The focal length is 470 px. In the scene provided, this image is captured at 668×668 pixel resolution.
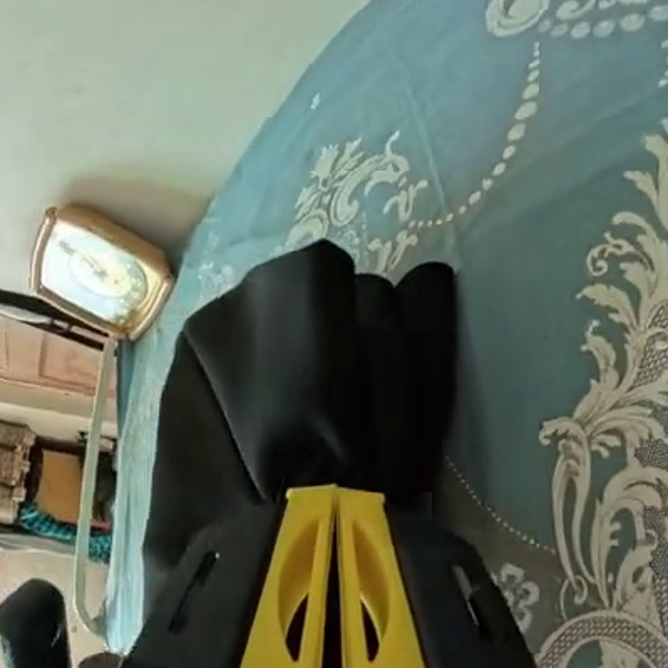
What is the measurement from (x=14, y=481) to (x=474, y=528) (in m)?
2.696

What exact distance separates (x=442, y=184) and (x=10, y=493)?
2653 millimetres

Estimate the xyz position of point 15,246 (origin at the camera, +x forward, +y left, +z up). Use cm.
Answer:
(119.3, 88.2, 31.2)

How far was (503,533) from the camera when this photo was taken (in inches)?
9.70

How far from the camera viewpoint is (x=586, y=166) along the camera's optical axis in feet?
0.960

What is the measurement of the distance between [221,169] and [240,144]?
85 millimetres

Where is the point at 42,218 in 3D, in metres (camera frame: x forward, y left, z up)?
(1.116, 0.737, 0.352)

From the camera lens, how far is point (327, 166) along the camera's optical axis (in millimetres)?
631

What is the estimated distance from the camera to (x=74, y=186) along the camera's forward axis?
1.042 metres

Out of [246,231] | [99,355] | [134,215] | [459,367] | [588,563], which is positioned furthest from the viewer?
[99,355]

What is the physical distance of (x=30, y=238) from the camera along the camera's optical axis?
117.4 centimetres

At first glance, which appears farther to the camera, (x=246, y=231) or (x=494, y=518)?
(x=246, y=231)

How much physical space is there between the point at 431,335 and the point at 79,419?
2.534 m

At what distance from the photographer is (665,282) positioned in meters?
0.224

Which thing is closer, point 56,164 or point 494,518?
point 494,518

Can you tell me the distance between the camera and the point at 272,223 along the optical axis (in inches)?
28.80

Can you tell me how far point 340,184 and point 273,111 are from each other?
43.7cm

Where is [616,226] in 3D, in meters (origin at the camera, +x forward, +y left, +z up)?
(0.261, -0.166, 0.075)

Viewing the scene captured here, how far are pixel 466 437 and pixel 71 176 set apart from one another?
109.8cm

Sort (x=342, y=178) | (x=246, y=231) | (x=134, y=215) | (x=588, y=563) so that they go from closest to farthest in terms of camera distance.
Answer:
(x=588, y=563)
(x=342, y=178)
(x=246, y=231)
(x=134, y=215)

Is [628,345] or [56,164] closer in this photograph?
[628,345]

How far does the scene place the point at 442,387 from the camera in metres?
0.317

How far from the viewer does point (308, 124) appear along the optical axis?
0.732 meters
